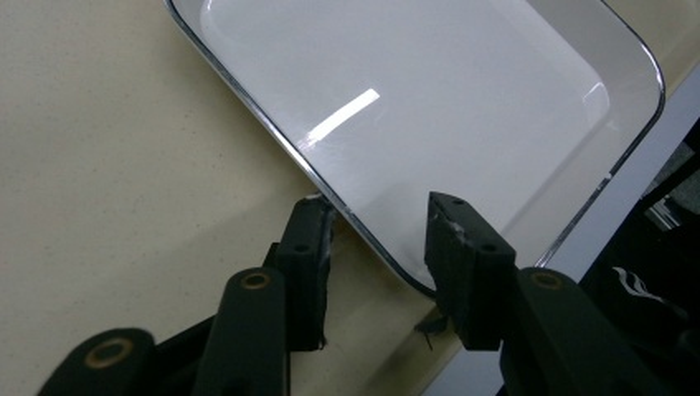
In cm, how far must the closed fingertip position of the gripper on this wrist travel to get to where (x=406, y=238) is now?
1.8

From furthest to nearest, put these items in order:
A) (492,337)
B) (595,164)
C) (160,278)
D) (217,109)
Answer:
(595,164) → (217,109) → (160,278) → (492,337)

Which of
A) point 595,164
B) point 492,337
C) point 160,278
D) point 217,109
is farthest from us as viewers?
point 595,164

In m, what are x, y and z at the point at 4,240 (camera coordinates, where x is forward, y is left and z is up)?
(0.098, 0.095, -0.011)

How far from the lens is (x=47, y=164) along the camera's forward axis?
106 millimetres

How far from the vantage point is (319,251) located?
7.1cm

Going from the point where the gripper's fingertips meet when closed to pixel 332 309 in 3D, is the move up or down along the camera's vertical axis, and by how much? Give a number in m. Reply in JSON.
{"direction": "down", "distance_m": 0.027}

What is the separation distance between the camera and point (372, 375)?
0.11 meters

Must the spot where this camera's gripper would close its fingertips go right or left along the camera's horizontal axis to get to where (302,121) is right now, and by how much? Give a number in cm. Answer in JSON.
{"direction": "left", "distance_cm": 2.7}

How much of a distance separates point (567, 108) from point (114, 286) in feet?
0.63

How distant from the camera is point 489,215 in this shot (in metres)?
0.14

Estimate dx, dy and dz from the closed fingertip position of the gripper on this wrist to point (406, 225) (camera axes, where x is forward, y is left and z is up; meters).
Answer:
(0.014, -0.011, -0.002)

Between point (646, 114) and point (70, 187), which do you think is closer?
point (70, 187)

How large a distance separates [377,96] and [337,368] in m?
0.10

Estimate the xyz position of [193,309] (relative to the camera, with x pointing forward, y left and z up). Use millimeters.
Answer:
(104, 45, -32)

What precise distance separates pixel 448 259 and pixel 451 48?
0.12 meters

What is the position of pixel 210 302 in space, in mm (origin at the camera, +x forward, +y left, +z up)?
(105, 41, -31)

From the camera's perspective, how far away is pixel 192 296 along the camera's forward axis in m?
0.10

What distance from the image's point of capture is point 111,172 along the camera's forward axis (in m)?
0.11

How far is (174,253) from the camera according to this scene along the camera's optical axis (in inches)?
4.21

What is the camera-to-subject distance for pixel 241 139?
0.404 feet

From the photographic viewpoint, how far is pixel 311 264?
6.6 centimetres

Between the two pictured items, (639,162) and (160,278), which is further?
(639,162)

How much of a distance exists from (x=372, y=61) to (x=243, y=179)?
0.238 feet

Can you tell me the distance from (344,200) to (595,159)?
11.1cm

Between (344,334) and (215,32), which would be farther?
(215,32)

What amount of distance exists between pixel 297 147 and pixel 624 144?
0.14m
